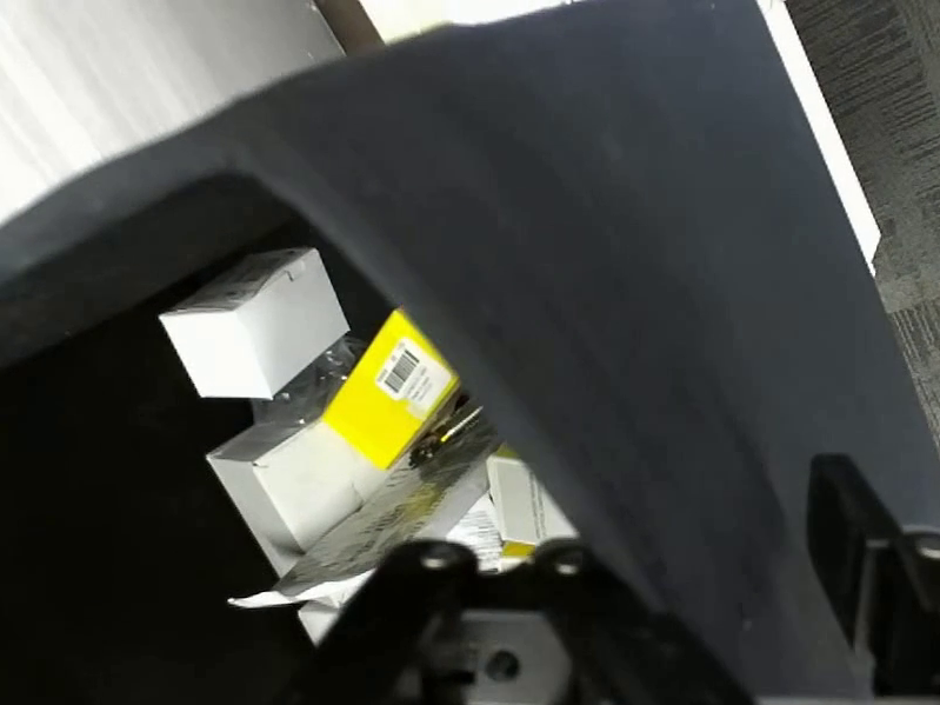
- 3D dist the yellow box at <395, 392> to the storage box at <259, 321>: 83 millimeters
